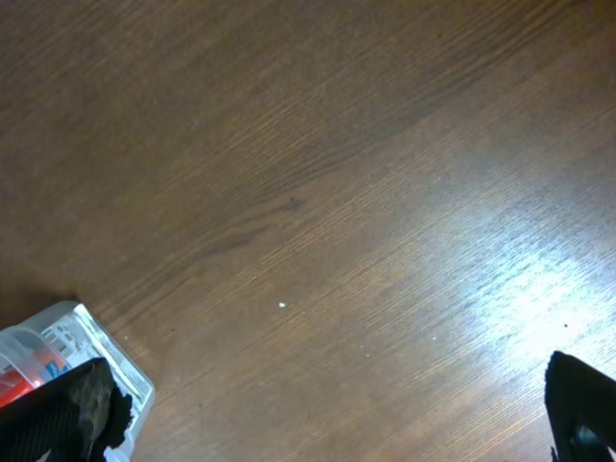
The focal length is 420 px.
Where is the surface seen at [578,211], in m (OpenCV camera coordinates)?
(0.227, -0.017, 0.343)

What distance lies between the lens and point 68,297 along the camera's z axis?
0.34 m

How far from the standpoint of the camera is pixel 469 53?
0.32m

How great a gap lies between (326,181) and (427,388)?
0.674 feet

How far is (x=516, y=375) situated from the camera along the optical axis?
1.216 ft

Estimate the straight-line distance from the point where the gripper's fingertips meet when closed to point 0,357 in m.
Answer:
0.24

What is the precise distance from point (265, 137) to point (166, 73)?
3.38 inches

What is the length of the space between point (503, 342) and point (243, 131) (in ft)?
0.94

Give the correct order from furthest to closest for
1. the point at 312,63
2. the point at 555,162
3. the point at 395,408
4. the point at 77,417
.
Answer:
the point at 395,408, the point at 555,162, the point at 312,63, the point at 77,417

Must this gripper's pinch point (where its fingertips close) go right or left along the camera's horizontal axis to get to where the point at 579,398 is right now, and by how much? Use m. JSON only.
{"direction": "right", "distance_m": 0.050}

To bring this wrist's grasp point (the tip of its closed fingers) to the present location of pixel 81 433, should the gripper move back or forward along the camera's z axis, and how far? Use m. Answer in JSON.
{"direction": "back", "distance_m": 0.017}

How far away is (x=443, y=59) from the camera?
1.035ft

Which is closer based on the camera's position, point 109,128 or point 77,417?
point 77,417

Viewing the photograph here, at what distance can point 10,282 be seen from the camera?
1.095ft

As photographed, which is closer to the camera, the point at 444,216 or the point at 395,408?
the point at 444,216

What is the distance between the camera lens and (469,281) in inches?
13.82

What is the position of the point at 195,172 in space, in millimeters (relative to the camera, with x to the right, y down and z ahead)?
(-87, -45, 324)

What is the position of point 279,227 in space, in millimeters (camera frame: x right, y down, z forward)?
(-23, -3, 335)

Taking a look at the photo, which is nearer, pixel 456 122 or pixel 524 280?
pixel 456 122

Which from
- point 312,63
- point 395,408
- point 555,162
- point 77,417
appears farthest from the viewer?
point 395,408

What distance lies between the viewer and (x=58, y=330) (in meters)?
0.29

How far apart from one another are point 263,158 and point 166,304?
0.472 feet

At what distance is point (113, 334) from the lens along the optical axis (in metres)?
0.35

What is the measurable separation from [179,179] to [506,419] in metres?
0.36

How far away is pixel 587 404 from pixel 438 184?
10.79 inches

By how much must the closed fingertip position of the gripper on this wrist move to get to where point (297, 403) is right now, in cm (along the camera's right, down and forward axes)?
(-1.1, 11.7, 27.1)

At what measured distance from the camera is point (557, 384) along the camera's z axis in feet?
0.28
